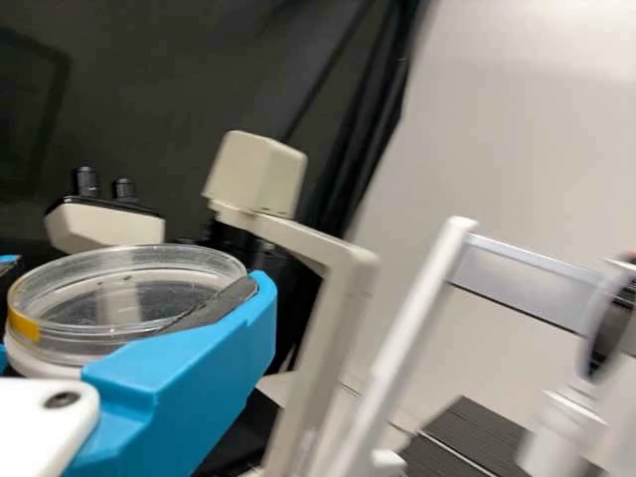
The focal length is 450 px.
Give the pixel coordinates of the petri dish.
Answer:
(130, 287)

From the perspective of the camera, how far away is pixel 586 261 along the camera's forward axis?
77.3 cm

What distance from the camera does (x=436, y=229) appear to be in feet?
3.039

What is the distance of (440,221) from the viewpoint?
3.031ft

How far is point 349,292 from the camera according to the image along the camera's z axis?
27.3cm
